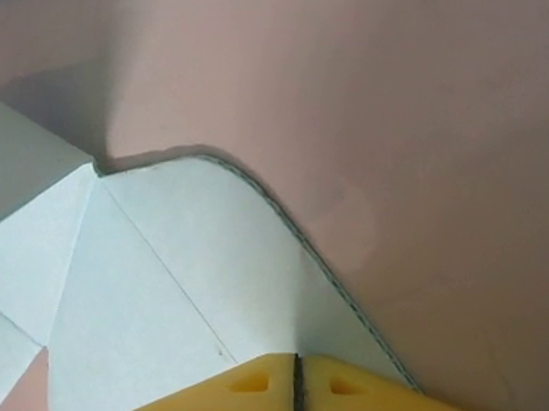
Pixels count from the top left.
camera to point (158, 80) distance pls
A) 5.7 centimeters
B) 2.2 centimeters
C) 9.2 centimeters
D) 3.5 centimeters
C)
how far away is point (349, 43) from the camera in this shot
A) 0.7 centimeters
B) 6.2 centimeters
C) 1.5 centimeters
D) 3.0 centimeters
B)
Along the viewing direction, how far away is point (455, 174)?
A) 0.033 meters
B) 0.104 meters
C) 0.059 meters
C)
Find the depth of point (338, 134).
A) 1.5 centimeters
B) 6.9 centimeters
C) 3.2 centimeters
B)
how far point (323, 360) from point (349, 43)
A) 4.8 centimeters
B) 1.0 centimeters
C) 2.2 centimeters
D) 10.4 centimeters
A)
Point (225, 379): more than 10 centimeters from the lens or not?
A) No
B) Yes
A)
